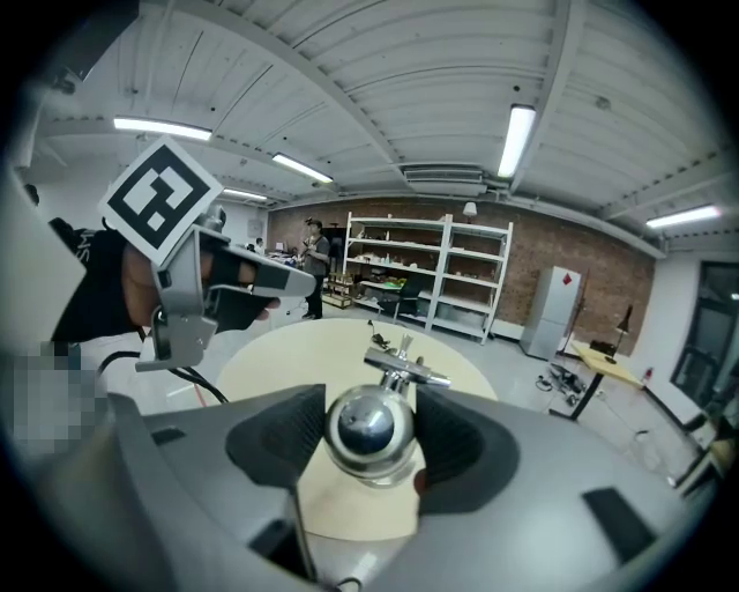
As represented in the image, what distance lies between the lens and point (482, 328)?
2.771 meters

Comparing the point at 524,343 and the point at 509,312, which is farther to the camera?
the point at 509,312

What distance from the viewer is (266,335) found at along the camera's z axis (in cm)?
70.8

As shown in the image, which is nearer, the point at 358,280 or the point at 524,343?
the point at 524,343

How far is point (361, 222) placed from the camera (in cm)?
342.4

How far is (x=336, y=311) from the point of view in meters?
3.236

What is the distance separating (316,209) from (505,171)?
14.061 feet

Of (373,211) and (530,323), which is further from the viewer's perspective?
(373,211)

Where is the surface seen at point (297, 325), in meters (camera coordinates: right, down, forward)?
(-0.372, 0.137, 0.857)

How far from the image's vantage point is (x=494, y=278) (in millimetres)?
2613

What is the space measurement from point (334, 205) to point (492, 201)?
3.514m

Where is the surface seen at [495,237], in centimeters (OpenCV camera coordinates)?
(213.5, -103.6, 249.7)

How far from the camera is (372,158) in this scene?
245.6 centimetres

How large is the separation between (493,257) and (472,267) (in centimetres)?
61.6

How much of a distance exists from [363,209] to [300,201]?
6.782 feet

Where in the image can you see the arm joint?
[400, 361]

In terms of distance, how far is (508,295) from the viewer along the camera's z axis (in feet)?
8.648

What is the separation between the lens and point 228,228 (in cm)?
429.7
